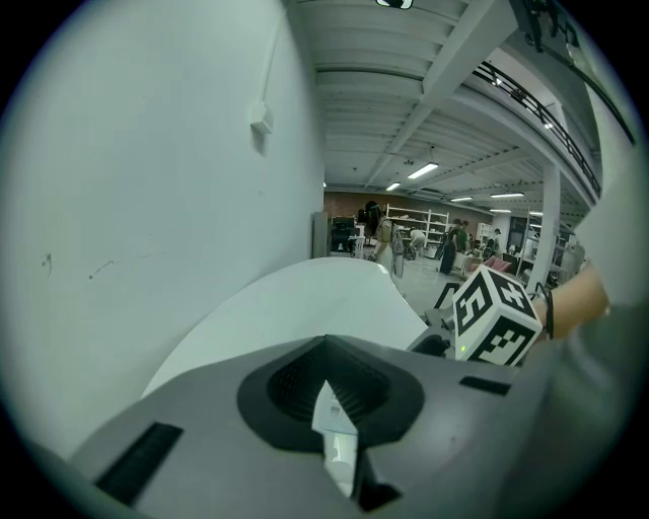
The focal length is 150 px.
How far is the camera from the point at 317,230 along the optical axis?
1533 millimetres

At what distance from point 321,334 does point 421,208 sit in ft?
16.787

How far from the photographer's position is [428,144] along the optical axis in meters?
2.195

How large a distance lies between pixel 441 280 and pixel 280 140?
4093 millimetres

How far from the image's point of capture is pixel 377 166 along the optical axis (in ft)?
11.802

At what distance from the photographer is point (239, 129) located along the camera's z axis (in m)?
0.340

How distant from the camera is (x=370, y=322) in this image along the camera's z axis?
35.0 cm

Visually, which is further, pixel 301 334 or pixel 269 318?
pixel 269 318

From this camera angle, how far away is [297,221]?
3.427ft

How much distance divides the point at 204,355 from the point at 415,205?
206.66 inches

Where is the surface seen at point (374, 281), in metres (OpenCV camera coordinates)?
(0.210, 0.088, 0.601)

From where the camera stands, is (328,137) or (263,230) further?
(328,137)

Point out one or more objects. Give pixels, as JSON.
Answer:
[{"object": "thin white printed slip", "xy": [335, 439]}]

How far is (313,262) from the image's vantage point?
0.816 metres

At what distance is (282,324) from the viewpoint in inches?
12.87

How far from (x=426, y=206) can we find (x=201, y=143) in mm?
5300

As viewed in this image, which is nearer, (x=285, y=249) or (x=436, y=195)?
(x=285, y=249)

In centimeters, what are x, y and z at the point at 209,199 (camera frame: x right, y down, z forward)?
(-26.9, -14.4, 30.1)
